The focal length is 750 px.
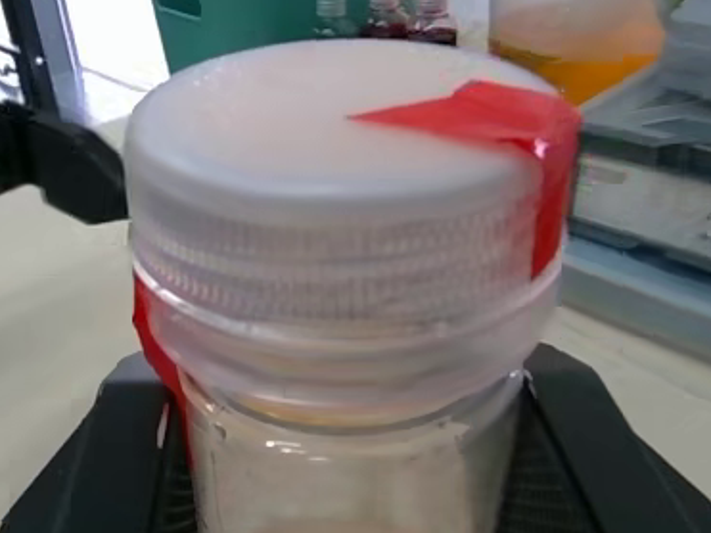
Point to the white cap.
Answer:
(336, 181)

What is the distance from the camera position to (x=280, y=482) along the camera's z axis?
0.226 ft

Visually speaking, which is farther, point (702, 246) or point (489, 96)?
point (702, 246)

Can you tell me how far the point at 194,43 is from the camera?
0.605 meters

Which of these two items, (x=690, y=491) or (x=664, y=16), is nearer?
(x=690, y=491)

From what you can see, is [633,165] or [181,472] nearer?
[181,472]

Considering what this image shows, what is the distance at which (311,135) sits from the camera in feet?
0.207

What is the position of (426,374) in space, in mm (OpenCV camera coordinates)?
(6, 9, 62)

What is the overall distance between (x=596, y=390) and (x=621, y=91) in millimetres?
391

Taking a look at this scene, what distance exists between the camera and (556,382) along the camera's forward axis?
0.076 meters

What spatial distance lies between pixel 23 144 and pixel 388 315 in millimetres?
193

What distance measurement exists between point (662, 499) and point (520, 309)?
0.019 meters

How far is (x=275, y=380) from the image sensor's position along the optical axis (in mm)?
61

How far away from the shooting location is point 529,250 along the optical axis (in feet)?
0.205

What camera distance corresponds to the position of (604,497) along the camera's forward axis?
0.209 feet

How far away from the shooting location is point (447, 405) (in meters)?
0.066

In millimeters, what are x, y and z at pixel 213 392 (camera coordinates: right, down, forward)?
(-13, 11, 66)
